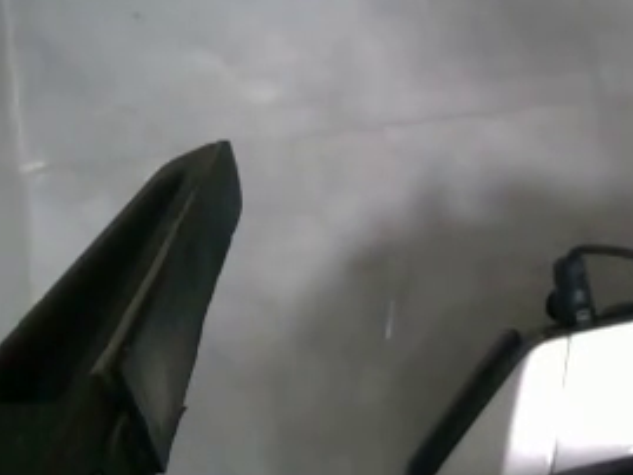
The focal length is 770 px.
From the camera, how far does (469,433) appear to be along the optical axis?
1.703ft

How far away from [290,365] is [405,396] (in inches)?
4.43

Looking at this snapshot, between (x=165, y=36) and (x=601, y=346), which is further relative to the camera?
(x=165, y=36)

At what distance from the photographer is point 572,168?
0.72 m

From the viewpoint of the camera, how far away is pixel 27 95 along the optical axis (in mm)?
760

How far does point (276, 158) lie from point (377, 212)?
10.8 centimetres

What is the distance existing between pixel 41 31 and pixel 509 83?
17.24 inches

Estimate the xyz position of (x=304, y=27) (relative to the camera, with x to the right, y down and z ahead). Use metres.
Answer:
(-0.009, -0.202, 0.743)

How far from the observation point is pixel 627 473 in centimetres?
49.5

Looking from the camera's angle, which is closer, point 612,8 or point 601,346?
point 601,346

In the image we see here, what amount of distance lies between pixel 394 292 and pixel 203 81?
26.8cm

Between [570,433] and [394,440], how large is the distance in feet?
0.88

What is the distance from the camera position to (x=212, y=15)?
29.45 inches

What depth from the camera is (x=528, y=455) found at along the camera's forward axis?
1.659 feet

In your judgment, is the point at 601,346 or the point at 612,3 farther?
the point at 612,3

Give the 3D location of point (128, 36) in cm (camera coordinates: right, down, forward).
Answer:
(-17.1, -18.8, 75.4)

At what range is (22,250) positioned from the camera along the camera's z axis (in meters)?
0.74

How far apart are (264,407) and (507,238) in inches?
10.95

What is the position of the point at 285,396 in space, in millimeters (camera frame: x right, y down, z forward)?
(-25, 148, 747)

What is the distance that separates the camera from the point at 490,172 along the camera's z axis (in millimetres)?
730

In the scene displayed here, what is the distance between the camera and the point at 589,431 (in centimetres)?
49.7
